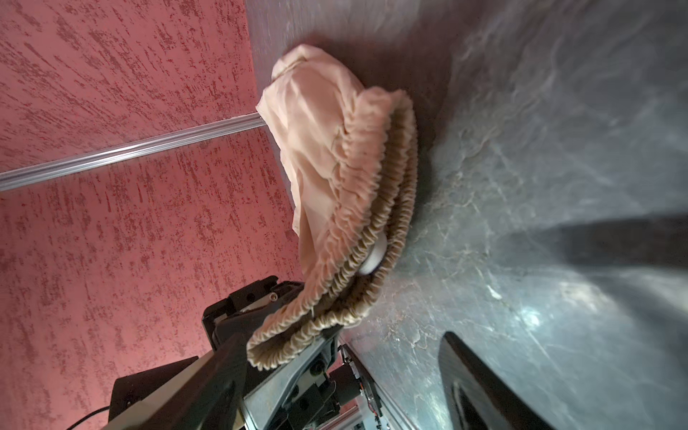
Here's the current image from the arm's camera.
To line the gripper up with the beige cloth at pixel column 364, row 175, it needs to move 1.2 centimetres right.
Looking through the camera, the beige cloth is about 10.7 centimetres away.
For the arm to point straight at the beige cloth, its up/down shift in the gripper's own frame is 5.2 centimetres up.
